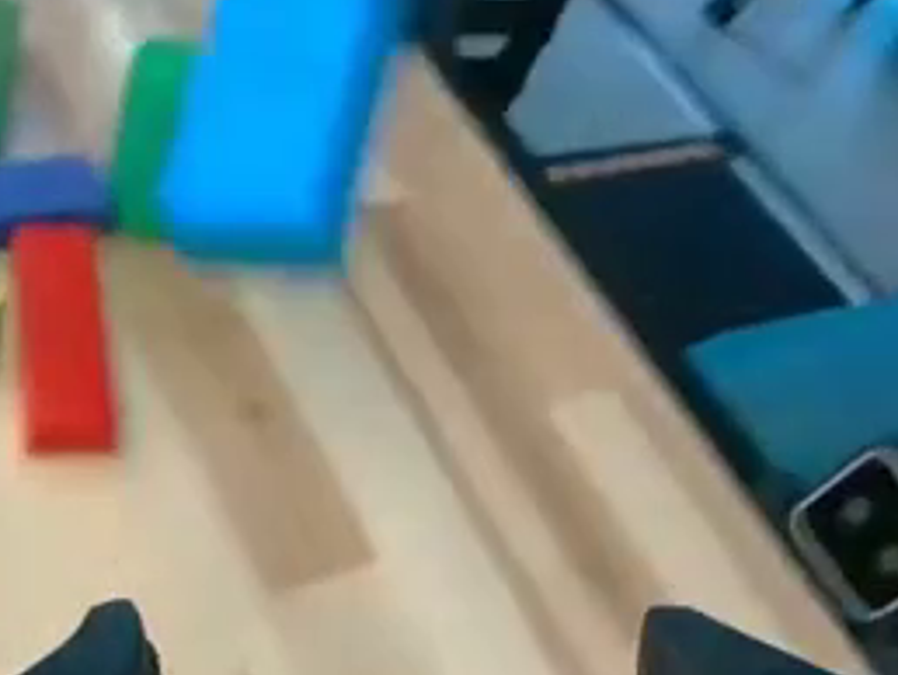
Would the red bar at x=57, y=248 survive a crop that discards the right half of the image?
yes
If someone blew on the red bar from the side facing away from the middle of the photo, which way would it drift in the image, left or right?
right
